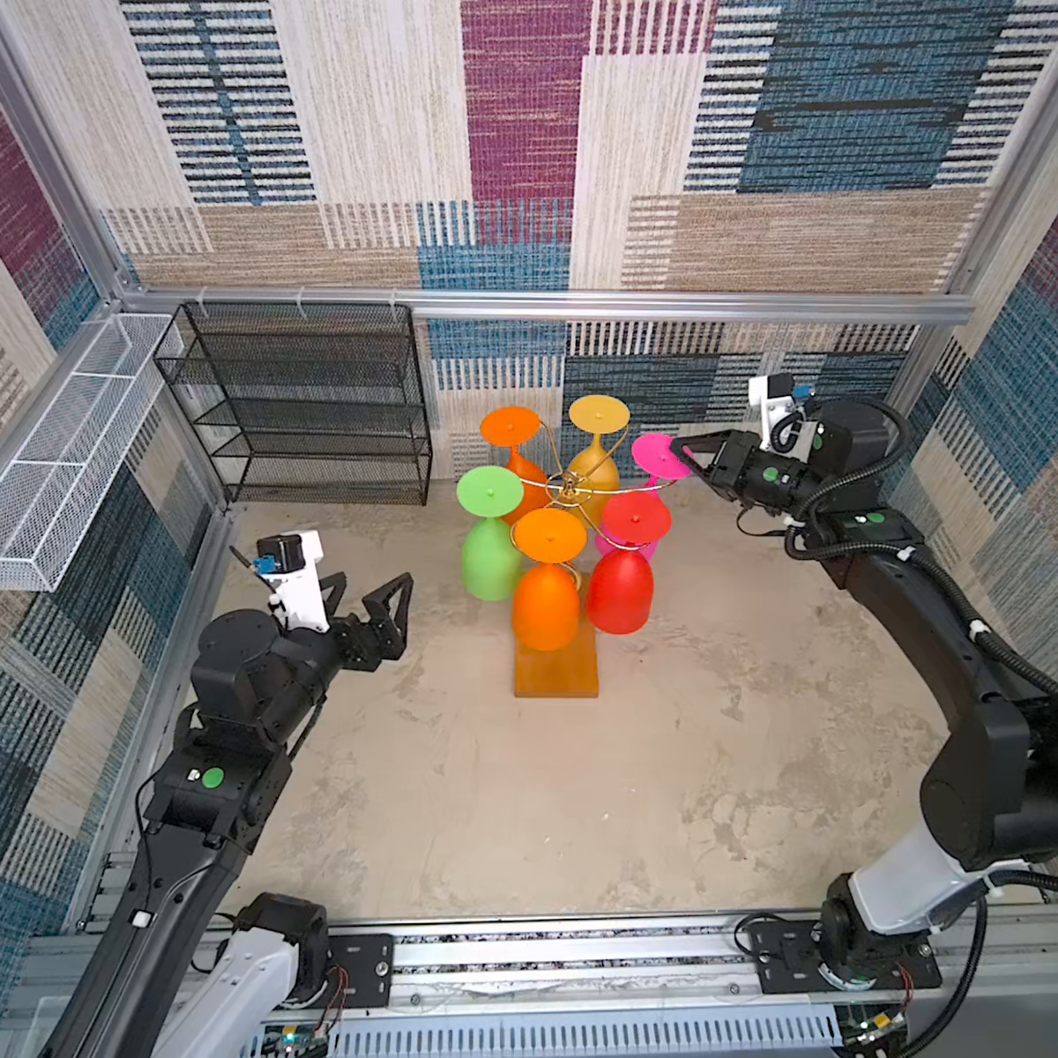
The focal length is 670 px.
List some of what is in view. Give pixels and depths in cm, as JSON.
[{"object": "yellow wine glass", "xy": [596, 479], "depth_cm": 89.9}, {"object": "orange wooden rack base", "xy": [572, 672], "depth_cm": 97.0}, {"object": "green wine glass", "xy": [489, 494], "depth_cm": 75.2}, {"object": "black mesh shelf", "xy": [291, 403], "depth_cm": 112.6}]
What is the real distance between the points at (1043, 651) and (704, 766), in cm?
45.3
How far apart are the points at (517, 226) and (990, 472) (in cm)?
74.1
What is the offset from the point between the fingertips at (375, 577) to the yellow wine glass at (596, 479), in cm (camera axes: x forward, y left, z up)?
19.9, -25.5, 12.3
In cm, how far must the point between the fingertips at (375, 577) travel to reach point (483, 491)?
15.5
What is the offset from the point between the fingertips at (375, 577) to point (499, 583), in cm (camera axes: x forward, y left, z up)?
12.4, -12.7, -1.3
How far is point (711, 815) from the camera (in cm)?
86.0
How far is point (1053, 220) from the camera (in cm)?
82.2
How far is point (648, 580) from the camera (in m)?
0.805
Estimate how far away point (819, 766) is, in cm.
89.9
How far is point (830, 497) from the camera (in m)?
0.650
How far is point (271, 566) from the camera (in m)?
0.574
